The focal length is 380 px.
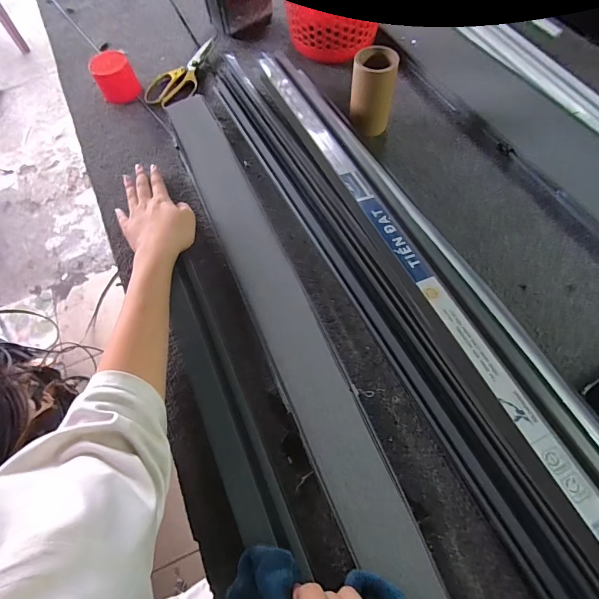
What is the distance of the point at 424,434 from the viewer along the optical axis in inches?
15.10

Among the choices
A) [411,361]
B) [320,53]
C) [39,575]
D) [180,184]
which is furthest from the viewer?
[320,53]

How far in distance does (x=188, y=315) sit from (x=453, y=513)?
340 millimetres

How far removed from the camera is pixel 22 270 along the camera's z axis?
1678mm

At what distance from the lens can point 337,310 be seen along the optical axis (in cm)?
44.6

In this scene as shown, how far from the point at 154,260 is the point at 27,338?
1.481 m

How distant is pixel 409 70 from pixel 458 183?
0.234 m

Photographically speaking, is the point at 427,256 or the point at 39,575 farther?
the point at 427,256

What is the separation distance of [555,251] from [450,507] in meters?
0.336

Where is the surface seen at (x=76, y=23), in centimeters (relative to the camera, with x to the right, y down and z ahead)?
(-43.8, -54.3, 73.8)

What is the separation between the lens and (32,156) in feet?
6.577

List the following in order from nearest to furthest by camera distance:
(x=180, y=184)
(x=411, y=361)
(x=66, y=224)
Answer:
(x=411, y=361), (x=180, y=184), (x=66, y=224)

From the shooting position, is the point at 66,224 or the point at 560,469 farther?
the point at 66,224

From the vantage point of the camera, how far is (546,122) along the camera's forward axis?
56.9 cm

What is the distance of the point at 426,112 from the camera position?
589 millimetres

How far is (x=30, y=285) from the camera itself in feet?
5.322

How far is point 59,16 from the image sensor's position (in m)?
0.741

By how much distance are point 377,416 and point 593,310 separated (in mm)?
287

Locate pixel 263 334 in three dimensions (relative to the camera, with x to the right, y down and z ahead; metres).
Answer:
(-0.040, 0.039, 0.418)

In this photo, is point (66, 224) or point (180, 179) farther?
point (66, 224)

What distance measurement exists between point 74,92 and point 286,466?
70.4 cm

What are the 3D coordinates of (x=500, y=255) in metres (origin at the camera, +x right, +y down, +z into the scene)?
(0.256, -0.056, 0.477)

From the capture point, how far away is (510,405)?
0.324 meters
